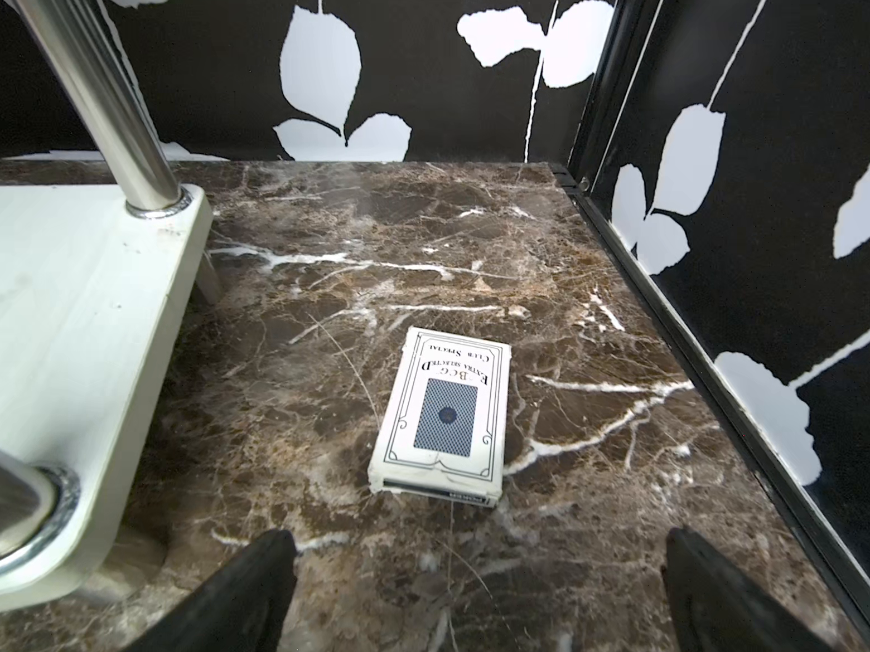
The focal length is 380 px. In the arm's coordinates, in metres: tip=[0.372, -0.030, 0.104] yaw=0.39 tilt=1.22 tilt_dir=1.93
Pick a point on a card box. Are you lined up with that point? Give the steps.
Card box: pixel (443, 413)
Where the gripper would land if it went straight down: (451, 614)
Gap right in the image ~ -0.009 m
Gap up in the image ~ 0.080 m
Image right, in the arm's axes = (cos(yaw), sin(yaw)) = (cos(0.39), sin(0.39)) = (0.925, 0.380)
Image up, in the arm's axes = (-sin(yaw), cos(yaw)) = (-0.380, 0.925)
Move = gap right * image right + gap up * image up = -0.009 * (0.925, 0.380) + 0.080 * (-0.380, 0.925) = (-0.039, 0.071) m
Goal = tip + move = (0.372, -0.030) + (-0.039, 0.071) = (0.333, 0.041) m
Length of the move = sqrt((-0.039)**2 + 0.071**2) = 0.081 m
Lined up (within 0.02 m)? 0.081 >= 0.02, so no
